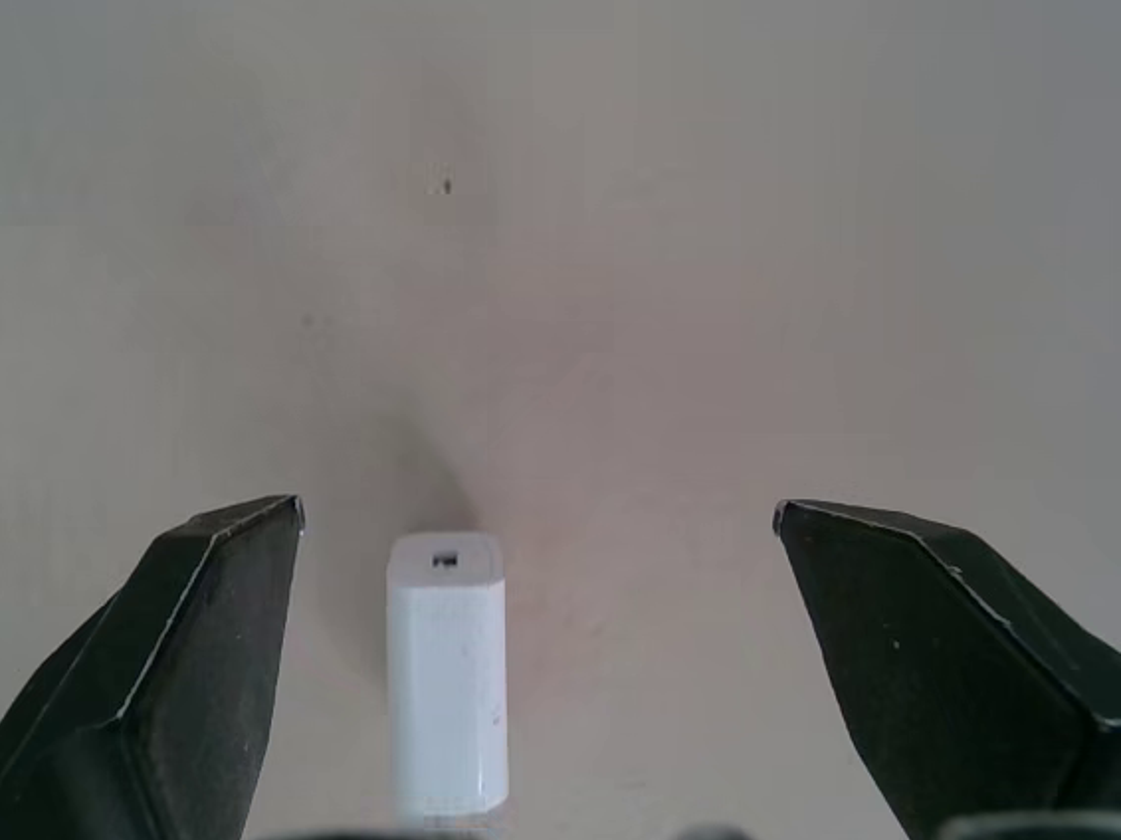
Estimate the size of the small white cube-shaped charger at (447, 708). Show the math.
Real span ≈ 4.9 cm
Edges: (443, 534), (450, 821)
Span in pixels = √((450 − 443)² + (821 − 534)²) = 287 px
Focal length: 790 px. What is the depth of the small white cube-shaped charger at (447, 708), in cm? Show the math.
Distance = focal length × real span ÷ span in pixels = 790 × 4.9 ÷ 287 = 13.5 cm
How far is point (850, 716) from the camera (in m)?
0.087
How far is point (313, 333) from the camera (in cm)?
15.1
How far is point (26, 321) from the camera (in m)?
0.145
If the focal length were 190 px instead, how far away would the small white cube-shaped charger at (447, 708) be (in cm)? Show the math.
Distance = focal length × real span ÷ span in pixels = 190 × 4.9 ÷ 287 = 3.2 cm
